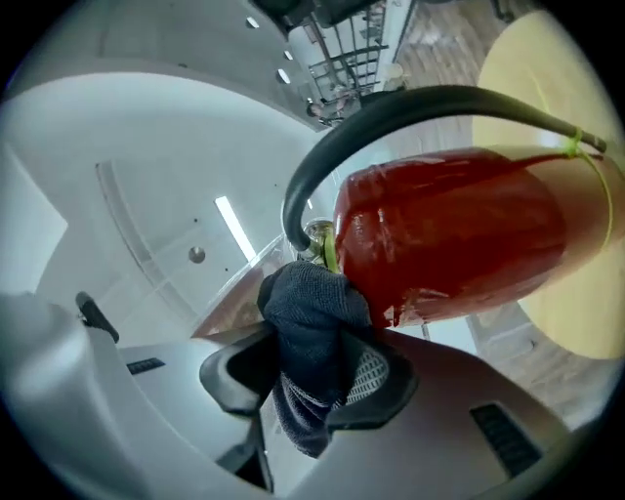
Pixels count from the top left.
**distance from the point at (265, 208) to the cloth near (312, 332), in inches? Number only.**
174.1

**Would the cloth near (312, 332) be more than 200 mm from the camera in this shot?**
No

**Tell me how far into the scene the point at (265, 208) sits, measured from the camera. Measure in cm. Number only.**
413.1

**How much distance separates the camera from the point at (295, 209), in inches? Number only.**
3.6

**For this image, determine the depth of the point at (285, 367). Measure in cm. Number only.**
8.4

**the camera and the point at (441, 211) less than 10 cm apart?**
Yes

